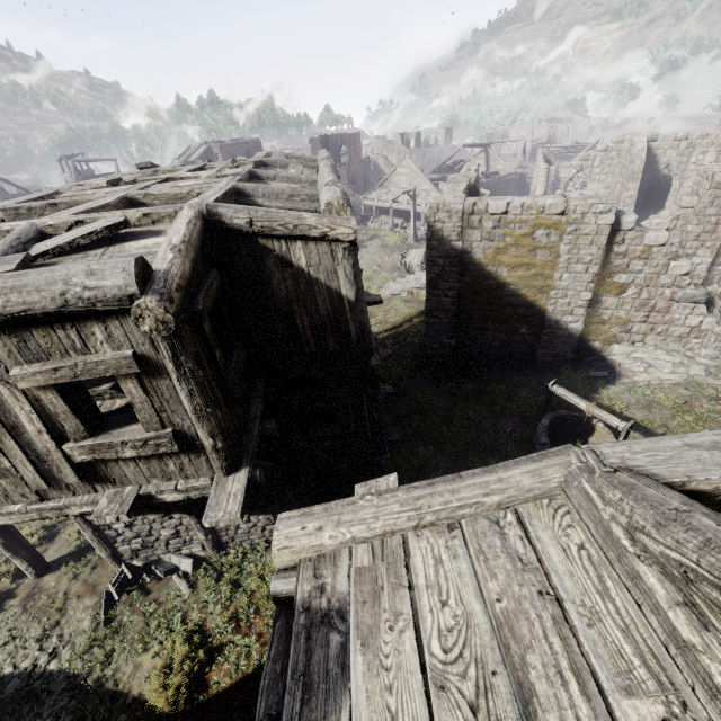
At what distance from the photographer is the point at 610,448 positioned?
8.71 ft

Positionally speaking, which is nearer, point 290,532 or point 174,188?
point 290,532

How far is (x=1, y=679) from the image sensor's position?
7.61m

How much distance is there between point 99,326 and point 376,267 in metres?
27.4

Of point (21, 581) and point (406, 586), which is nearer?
point (406, 586)

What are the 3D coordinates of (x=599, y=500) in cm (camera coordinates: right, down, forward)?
(153, 90, 231)

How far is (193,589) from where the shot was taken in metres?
8.76

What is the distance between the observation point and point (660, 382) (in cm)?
1268

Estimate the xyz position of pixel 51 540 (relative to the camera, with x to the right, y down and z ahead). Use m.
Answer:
(-9.16, 5.32, 10.68)

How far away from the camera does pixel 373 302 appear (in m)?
9.48

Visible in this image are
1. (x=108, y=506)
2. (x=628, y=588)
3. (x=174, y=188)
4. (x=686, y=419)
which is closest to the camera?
(x=628, y=588)

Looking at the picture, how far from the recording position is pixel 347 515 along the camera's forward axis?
9.22 ft

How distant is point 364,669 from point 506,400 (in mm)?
13388

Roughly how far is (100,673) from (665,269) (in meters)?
18.9

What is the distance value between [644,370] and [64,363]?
1637 centimetres

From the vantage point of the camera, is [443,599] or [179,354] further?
[179,354]

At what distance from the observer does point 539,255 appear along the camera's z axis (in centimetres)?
1315

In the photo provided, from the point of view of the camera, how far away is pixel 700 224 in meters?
14.9

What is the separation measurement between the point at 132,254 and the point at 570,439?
1236 cm

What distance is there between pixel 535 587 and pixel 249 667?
759 cm

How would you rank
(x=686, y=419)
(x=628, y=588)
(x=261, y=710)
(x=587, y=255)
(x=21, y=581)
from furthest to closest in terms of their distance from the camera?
(x=587, y=255) → (x=686, y=419) → (x=21, y=581) → (x=261, y=710) → (x=628, y=588)

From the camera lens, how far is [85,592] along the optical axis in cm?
910

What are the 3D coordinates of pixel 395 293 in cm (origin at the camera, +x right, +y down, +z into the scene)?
(248, -469, 2523)
